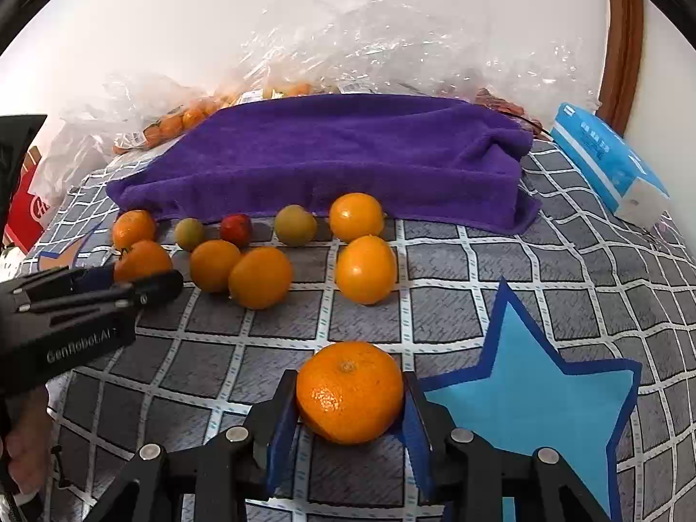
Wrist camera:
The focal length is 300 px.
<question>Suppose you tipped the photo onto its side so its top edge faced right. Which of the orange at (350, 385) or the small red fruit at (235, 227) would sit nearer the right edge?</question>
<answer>the small red fruit</answer>
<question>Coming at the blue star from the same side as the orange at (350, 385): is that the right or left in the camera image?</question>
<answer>left</answer>
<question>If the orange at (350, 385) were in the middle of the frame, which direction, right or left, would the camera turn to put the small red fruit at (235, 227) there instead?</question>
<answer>left</answer>
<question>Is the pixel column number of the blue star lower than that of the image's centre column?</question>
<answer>no</answer>
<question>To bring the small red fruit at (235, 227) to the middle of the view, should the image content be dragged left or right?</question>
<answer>right</answer>
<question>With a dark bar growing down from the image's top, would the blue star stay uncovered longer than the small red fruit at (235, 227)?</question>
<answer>yes</answer>
